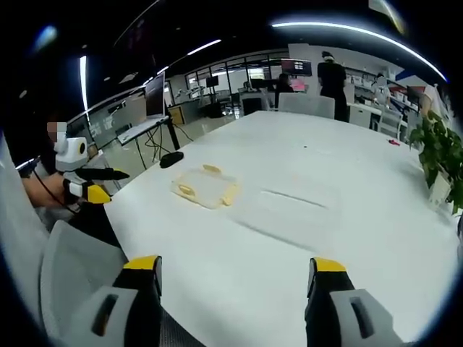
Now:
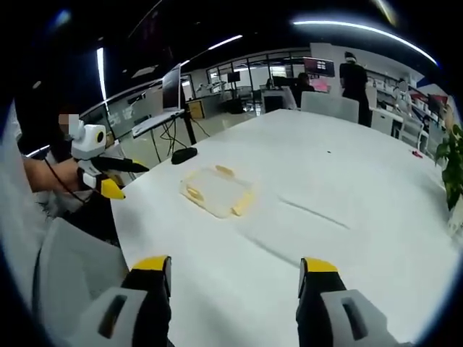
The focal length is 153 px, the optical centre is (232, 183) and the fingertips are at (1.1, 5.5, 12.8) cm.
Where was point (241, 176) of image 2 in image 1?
[227, 172]
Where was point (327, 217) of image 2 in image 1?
[311, 201]
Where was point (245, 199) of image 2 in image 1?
[233, 192]
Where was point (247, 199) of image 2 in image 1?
[234, 191]
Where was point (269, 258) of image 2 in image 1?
[259, 238]
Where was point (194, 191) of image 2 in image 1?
[187, 188]
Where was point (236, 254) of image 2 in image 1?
[230, 237]
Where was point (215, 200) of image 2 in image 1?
[206, 194]
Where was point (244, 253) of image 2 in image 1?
[236, 235]
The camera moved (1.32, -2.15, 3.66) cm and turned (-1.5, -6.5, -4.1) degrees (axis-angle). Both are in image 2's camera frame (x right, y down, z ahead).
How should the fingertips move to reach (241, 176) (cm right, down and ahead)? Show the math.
In image 1: (227, 172)
Lens distortion: small
With the camera's turn undone = (227, 172) rotated by (1.5, 6.5, 4.1) degrees = (245, 168)
Disparity in y = 168 − 176 = -8 px, too small to triangulate
Depth by eye ≈ 38.6 cm
Right of the camera ≈ 2.2 cm
Down from the camera ≈ -2.0 cm
Offset = (right, down, depth) − fingertips = (2.2, -2.0, 38.6) − (1.1, 5.5, 12.8) = (1.1, -7.5, 25.8) cm
Between the fingers? no
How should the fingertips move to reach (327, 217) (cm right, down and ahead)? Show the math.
In image 1: (311, 201)
Lens distortion: too large to triangulate
Depth by eye ≈ 23.7 cm
Right of the camera ≈ 17.4 cm
Down from the camera ≈ 6.1 cm
Offset = (right, down, depth) − fingertips = (17.4, 6.1, 23.7) − (1.1, 5.5, 12.8) = (16.3, 0.6, 10.9) cm
Between the fingers? no
